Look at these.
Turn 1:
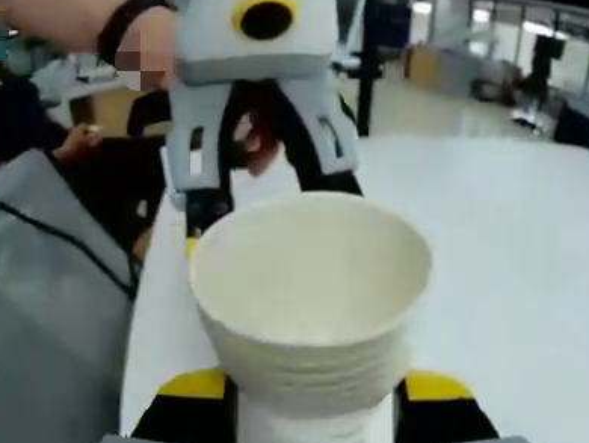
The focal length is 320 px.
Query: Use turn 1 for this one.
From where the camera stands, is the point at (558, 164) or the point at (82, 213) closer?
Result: point at (82, 213)
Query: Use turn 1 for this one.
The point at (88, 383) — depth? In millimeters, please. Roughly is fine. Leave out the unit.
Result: 187
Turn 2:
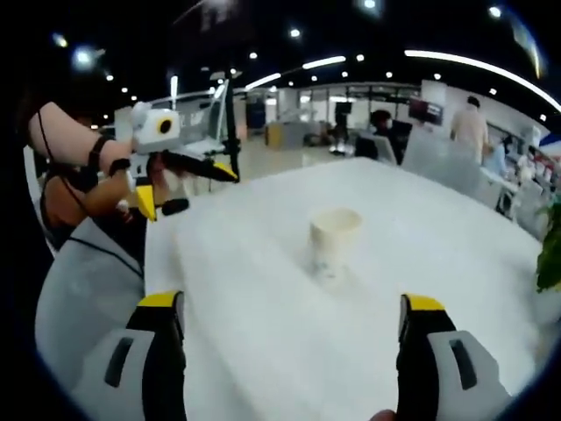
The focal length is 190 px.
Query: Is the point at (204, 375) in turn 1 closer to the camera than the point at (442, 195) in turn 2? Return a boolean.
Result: true
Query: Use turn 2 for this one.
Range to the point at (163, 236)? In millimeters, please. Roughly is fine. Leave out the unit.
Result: 394
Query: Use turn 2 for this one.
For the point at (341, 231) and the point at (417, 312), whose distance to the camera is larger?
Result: point at (341, 231)
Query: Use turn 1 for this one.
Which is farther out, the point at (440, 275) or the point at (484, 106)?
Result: point at (484, 106)
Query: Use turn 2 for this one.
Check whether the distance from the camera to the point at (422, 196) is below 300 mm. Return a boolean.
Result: false
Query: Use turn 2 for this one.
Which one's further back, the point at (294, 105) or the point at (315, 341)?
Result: point at (294, 105)
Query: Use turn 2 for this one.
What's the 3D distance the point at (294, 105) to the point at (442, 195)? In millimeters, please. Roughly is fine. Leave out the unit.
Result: 5629
